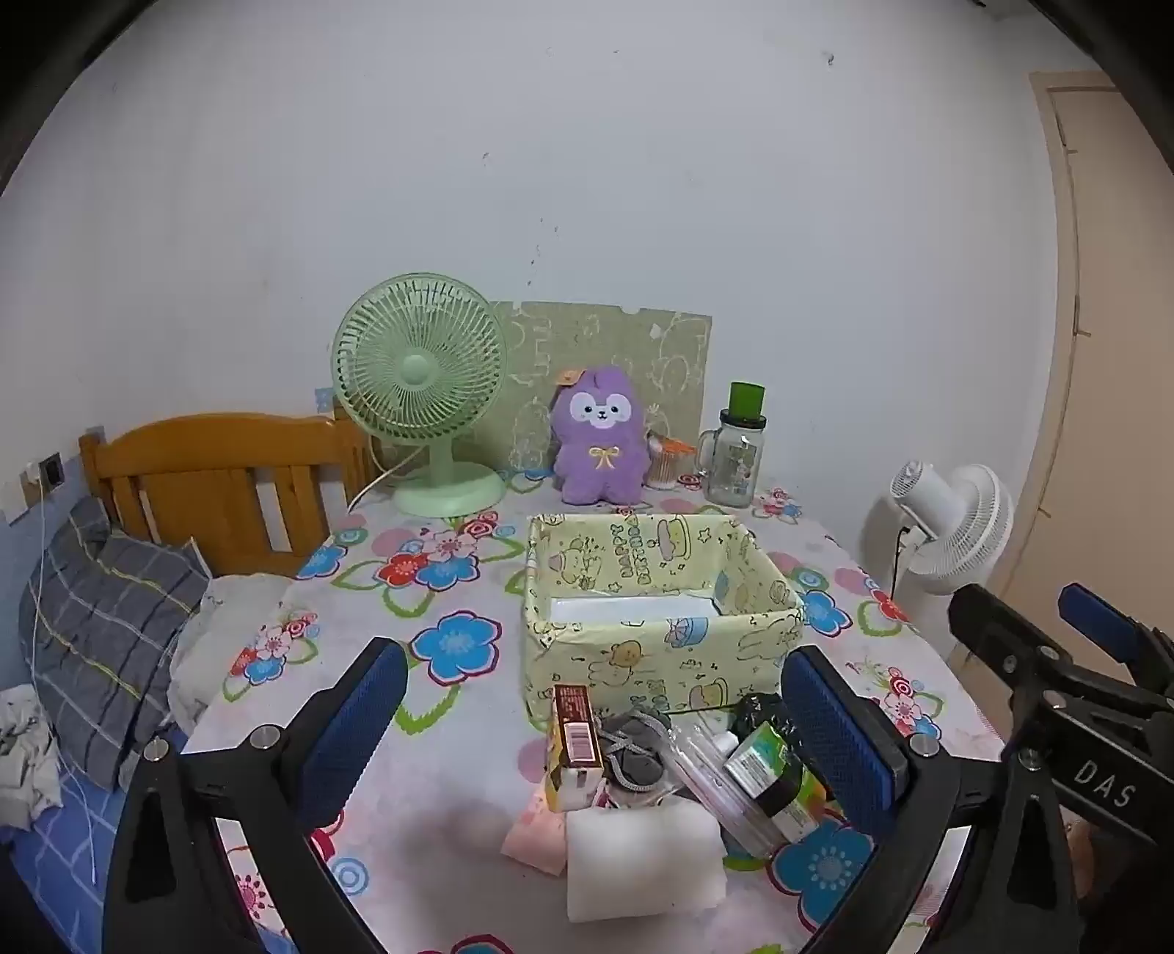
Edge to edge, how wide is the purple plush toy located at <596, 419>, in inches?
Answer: 5 inches.
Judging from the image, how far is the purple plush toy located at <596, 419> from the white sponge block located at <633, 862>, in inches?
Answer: 22 inches.
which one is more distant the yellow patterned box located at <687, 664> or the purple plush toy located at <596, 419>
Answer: The purple plush toy.
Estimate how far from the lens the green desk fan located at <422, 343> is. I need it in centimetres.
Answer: 46 centimetres.
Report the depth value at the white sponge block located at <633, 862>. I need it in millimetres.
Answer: 190 millimetres.
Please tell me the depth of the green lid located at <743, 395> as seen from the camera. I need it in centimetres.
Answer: 61 centimetres.
